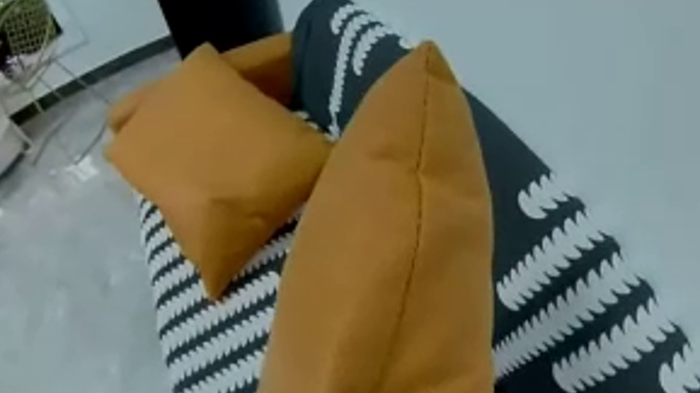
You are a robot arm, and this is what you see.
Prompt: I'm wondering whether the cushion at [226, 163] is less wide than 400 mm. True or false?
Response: true

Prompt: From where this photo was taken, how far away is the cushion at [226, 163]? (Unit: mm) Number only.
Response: 649

